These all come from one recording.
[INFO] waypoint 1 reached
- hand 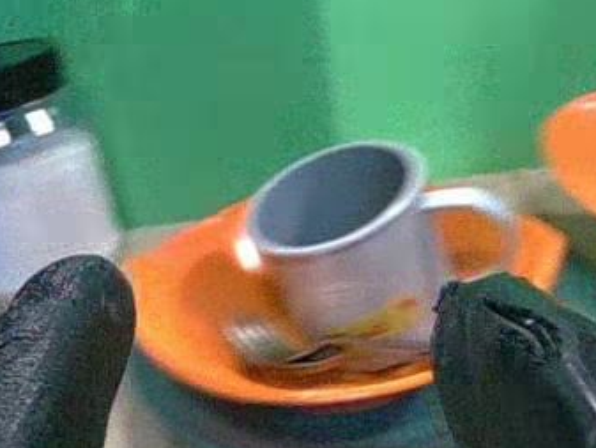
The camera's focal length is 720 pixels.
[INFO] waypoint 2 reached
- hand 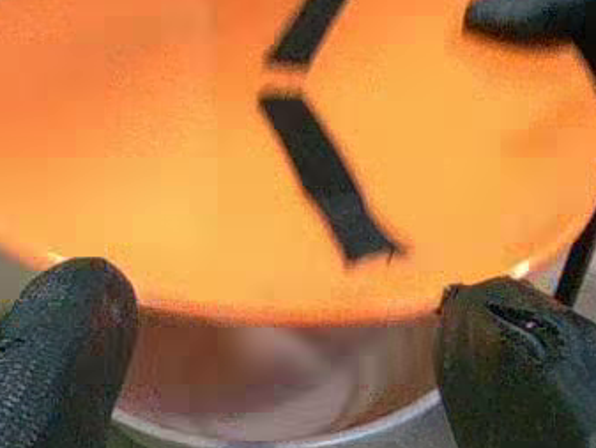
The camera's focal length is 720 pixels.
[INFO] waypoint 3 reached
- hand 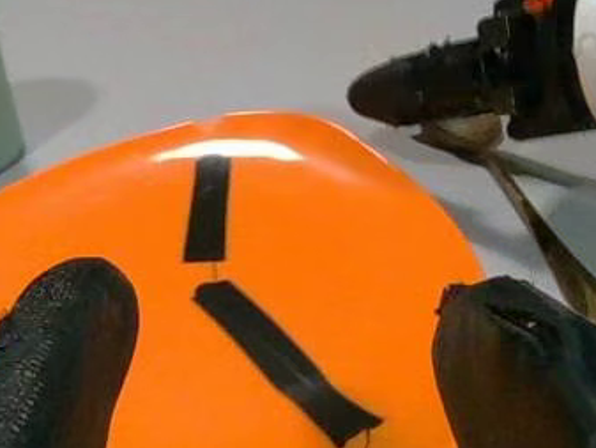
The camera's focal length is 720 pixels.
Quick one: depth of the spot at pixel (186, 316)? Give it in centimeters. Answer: about 26.7 centimetres
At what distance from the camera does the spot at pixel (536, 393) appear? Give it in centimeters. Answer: about 7.5 centimetres
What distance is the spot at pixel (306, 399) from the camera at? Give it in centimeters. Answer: about 23.3 centimetres
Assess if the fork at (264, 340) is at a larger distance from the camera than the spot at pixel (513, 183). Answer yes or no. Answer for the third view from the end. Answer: no
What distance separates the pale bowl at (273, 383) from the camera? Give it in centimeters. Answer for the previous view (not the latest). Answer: about 29.3 centimetres
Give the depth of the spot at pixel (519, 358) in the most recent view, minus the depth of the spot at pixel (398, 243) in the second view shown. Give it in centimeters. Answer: -12.8 centimetres
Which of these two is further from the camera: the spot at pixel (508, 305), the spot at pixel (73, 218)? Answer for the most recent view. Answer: the spot at pixel (73, 218)
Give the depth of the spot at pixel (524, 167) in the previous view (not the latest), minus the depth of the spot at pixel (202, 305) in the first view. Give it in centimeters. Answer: -12.9 centimetres
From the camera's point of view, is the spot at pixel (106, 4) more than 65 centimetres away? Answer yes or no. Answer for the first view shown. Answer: no
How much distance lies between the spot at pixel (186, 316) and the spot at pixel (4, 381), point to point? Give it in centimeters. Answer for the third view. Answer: about 20.2 centimetres
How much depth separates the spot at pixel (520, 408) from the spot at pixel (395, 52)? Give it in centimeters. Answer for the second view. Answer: about 19.9 centimetres
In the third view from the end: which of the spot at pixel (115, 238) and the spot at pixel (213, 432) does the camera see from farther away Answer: the spot at pixel (115, 238)
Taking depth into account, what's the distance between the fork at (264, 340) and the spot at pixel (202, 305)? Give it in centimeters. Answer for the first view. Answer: about 3.8 centimetres
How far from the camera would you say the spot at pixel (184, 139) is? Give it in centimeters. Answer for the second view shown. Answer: about 24.2 centimetres
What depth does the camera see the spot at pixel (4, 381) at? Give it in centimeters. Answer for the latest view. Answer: about 6.6 centimetres
